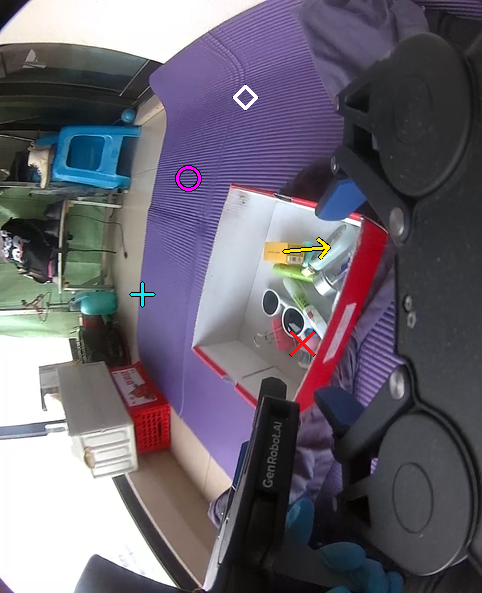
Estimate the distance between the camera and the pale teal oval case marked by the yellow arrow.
approximately 13.7 inches
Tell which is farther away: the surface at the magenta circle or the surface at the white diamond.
the surface at the magenta circle
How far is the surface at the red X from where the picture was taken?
approximately 15.7 inches
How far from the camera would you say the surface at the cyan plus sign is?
approximately 40.3 inches
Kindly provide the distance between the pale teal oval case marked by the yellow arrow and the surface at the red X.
approximately 5.7 inches
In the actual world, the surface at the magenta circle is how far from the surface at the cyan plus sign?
approximately 20.2 inches
